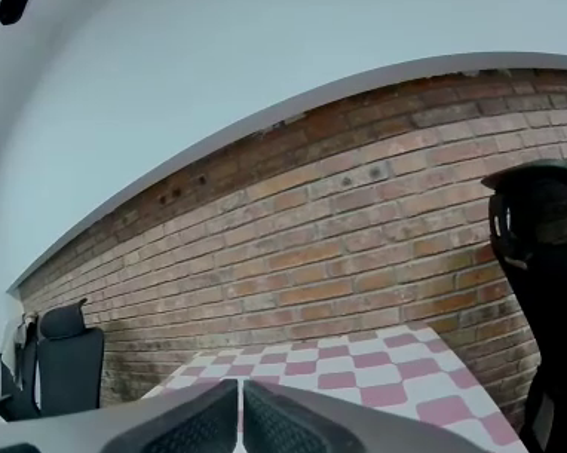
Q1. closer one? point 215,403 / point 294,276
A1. Point 215,403 is nearer.

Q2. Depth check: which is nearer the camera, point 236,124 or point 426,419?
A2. Point 426,419 is closest.

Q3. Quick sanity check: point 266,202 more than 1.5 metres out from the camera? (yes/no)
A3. no

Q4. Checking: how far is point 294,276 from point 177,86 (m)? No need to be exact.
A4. About 0.73 metres.

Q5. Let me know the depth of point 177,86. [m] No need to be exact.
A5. Somewhere near 0.66 metres.

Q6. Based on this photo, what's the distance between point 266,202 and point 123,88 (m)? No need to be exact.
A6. Roughly 0.75 metres in a straight line.

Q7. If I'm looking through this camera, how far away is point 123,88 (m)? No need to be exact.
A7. It's about 0.72 metres away.

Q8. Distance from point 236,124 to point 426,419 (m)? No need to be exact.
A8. The distance is about 0.76 metres.

